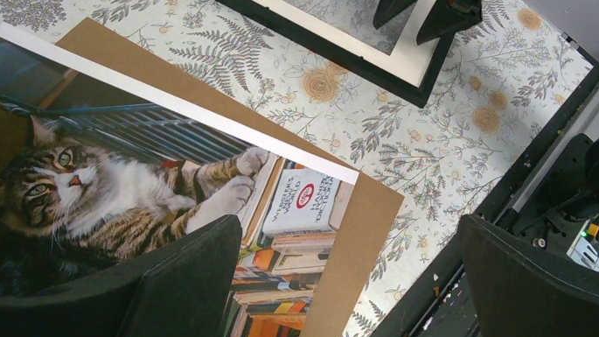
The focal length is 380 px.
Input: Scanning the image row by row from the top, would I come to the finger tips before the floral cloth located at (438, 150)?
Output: No.
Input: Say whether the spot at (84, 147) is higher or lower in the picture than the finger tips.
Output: The spot at (84, 147) is higher in the picture.
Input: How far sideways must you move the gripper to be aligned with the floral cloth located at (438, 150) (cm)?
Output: Probably 10.1 cm right.
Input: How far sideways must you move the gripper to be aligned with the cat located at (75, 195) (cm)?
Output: Probably 25.8 cm left.
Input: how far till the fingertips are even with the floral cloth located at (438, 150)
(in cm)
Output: 23.3 cm ahead.
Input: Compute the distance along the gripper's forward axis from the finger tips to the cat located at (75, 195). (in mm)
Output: Around 122 mm forward.
